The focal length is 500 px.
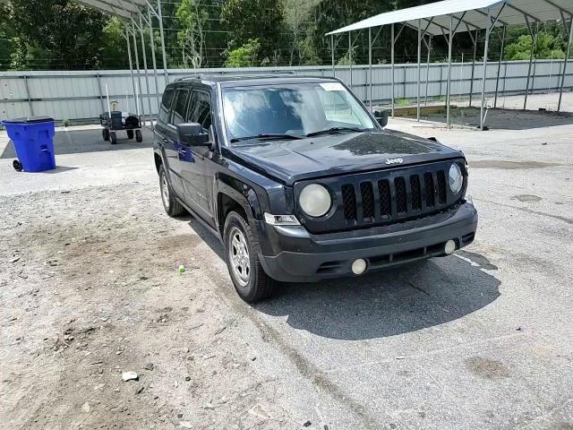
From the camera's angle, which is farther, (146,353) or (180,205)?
(180,205)

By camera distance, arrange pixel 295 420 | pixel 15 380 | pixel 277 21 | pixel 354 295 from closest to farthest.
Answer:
pixel 295 420 → pixel 15 380 → pixel 354 295 → pixel 277 21

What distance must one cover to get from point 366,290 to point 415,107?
74.9 feet

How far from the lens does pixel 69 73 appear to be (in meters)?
22.0

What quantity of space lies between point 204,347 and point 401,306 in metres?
1.65

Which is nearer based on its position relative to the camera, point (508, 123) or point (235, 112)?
point (235, 112)

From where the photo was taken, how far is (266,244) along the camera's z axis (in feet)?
12.4

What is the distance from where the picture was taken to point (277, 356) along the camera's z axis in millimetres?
3570

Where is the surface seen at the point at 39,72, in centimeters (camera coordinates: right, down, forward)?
(-1060, -613, 2152)

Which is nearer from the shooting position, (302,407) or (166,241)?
(302,407)

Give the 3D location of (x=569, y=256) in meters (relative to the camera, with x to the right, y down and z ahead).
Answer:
(2.92, 0.43, 5.15)

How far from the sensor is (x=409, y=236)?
3766mm

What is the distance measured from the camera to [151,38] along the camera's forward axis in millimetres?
16172

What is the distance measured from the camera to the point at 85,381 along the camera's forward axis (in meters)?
3.37

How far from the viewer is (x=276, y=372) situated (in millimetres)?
3369

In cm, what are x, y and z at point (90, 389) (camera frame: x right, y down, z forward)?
(-128, 114, 327)

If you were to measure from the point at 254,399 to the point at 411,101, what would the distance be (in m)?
27.9

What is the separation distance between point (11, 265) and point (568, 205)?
23.6 ft

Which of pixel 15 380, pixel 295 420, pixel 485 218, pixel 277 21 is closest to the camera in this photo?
pixel 295 420

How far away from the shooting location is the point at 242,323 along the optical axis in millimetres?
4062

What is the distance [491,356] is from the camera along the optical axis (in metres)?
3.43

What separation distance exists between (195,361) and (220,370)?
9.2 inches

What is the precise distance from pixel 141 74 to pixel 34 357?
22655 millimetres
